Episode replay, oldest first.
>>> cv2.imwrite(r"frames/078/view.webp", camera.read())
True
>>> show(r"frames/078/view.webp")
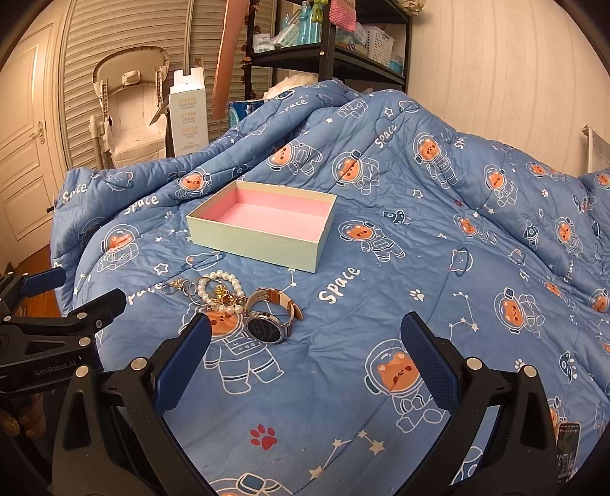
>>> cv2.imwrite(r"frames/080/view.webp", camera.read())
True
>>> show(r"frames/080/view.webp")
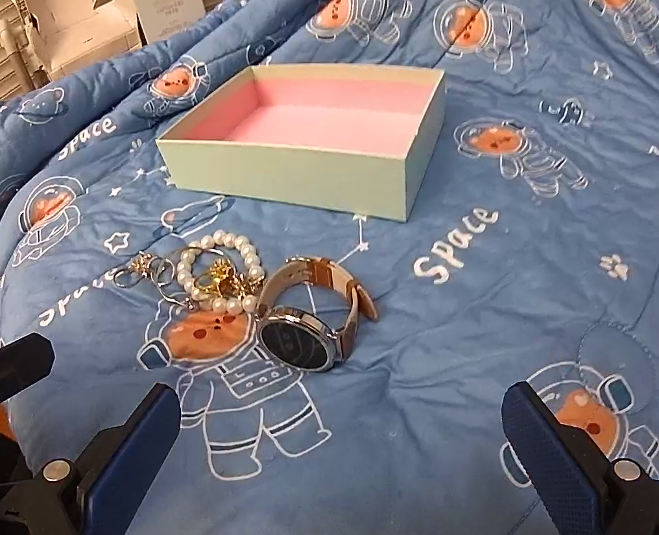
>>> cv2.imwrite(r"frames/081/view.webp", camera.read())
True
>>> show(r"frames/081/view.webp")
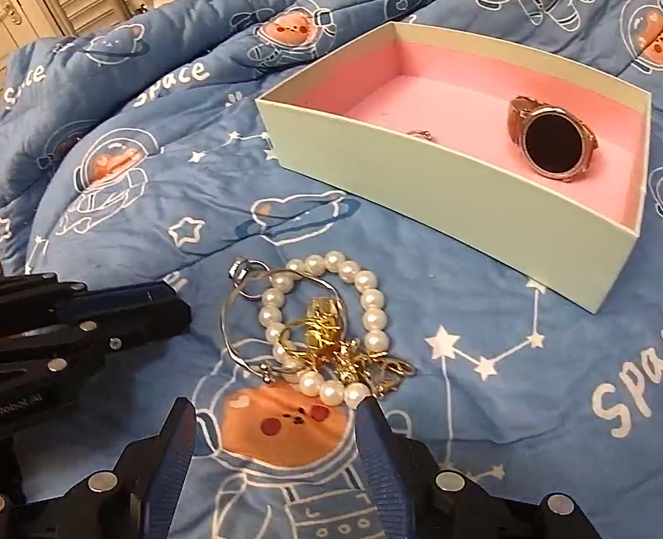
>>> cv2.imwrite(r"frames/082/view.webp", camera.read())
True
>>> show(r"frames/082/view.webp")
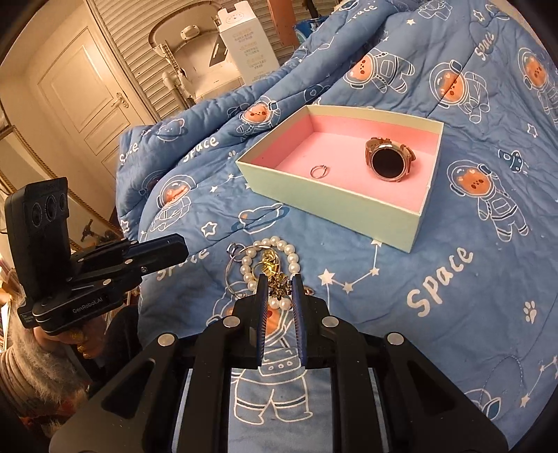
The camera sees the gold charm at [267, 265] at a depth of 19.1 cm.
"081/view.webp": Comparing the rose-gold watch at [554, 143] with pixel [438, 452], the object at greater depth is the rose-gold watch at [554, 143].
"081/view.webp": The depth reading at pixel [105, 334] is 13.6 cm.
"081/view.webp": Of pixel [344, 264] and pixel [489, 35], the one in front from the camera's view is pixel [344, 264].
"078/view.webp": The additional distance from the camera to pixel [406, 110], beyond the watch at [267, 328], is 22.2 cm.
